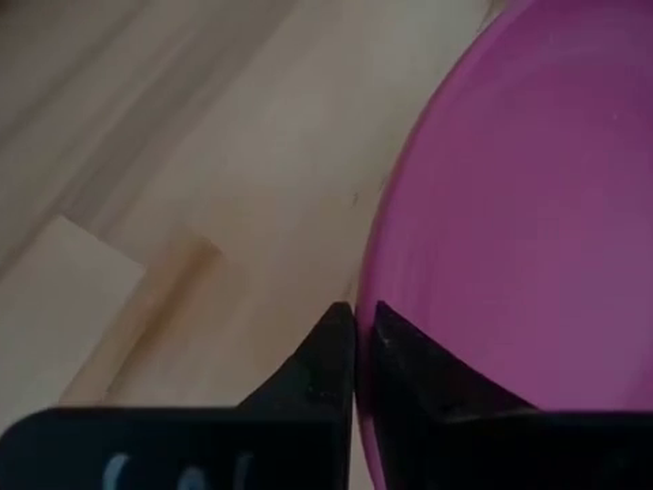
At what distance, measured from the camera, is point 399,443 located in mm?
73

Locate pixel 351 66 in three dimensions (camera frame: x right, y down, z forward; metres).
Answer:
(0.014, -0.102, 0.252)

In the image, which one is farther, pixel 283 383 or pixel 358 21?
pixel 358 21

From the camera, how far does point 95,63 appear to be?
17.4 centimetres

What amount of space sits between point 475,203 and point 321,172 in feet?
0.399

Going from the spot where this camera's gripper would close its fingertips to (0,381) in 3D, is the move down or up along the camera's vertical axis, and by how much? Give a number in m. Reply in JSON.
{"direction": "down", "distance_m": 0.027}

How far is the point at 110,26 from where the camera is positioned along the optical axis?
0.584ft

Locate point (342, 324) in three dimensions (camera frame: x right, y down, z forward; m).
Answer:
(0.003, 0.016, 0.091)

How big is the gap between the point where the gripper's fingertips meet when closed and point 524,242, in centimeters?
5.9

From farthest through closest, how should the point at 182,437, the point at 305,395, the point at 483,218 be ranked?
the point at 483,218
the point at 305,395
the point at 182,437

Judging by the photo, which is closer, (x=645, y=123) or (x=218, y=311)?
(x=645, y=123)

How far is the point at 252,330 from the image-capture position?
20.5cm

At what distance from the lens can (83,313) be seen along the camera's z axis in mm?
165

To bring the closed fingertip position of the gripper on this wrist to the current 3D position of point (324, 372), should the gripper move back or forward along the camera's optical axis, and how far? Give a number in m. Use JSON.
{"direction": "back", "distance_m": 0.040}

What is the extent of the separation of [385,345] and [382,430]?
0.057 feet

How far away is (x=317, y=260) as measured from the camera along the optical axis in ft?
0.751

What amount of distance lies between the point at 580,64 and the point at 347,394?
0.125 metres

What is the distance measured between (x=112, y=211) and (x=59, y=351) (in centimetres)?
5.6

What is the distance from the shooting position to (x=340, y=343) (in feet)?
0.266

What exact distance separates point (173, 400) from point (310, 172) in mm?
127

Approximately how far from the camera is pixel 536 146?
130 mm

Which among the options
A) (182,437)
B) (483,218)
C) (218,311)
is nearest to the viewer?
(182,437)

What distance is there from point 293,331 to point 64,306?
10.0 cm

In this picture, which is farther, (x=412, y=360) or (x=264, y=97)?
(x=264, y=97)

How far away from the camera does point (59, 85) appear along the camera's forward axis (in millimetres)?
166

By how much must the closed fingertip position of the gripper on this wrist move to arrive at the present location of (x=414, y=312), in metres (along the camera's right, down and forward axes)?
(0.014, -0.002, 0.008)

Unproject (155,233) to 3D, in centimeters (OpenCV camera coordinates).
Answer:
(-7.1, -0.5, 18.3)
